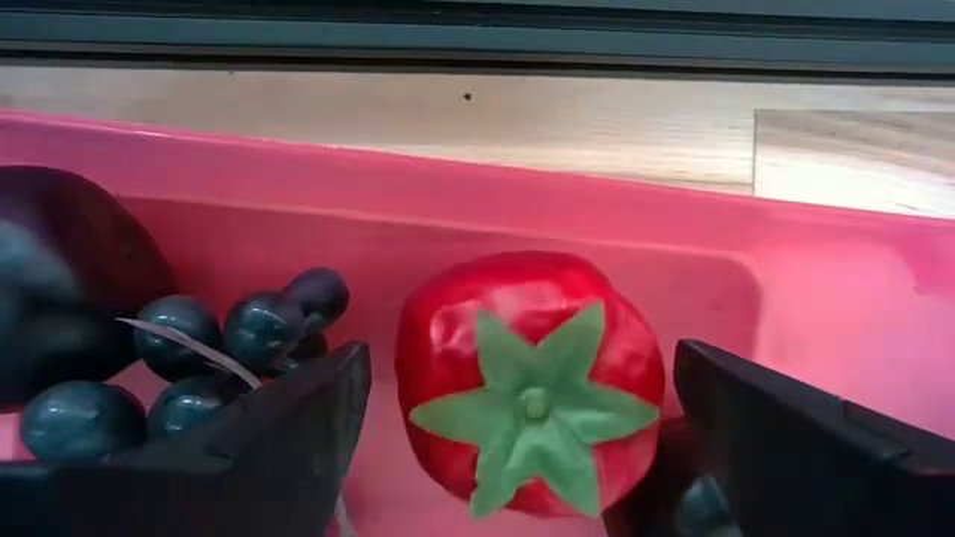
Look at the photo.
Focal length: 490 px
Q1. If the wrist camera were rolled a full turn about its viewing axis before the shot, which side of the red pepper seen at x=528, y=363 would the round fruit seen at x=84, y=419 appear on, right or left?
A1. Left.

Q2. When pixel columns are numbered from the right, which object has the smaller column index, the round fruit seen at x=84, y=419 or the red pepper seen at x=528, y=363?
A2. The red pepper.

